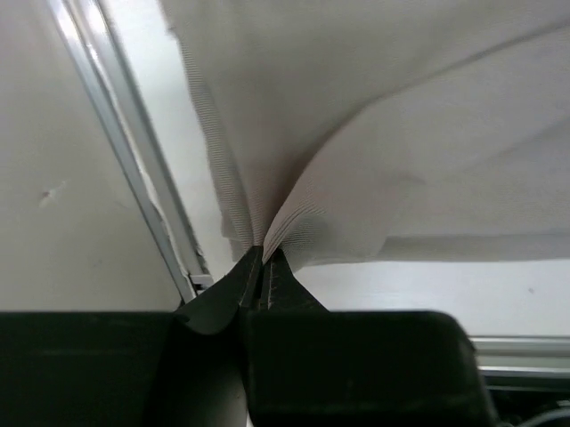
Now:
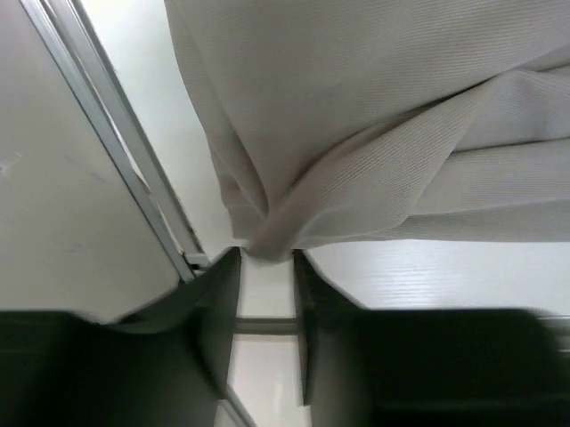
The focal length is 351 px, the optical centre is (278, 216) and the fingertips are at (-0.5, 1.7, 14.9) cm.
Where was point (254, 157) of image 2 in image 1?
[247, 190]
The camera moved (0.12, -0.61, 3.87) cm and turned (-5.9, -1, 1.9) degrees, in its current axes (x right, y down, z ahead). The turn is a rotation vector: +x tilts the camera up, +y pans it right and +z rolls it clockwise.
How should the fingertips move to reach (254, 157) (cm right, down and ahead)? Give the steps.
Same point in image 1: (247, 190)
Lens distortion: small
Corrected for the turn = (247, 190) rotated by (5.9, 1, -1.9) degrees = (251, 154)
Disparity in x = 251 − 254 = -3 px, too small to triangulate
Depth by eye ≈ 15.2 cm
Right of the camera = (x − centre x) × depth ÷ focal length = (254 − 278) × 15.2 ÷ 351 = -1.0 cm
Down from the camera = (y − centre y) × depth ÷ focal length = (157 − 216) × 15.2 ÷ 351 = -2.6 cm
From the fingertips = (right, down, depth) − fingertips = (-1.0, -2.6, 15.2) − (-0.5, 1.7, 14.9) = (-0.5, -4.3, 0.3) cm
Between the fingers? no
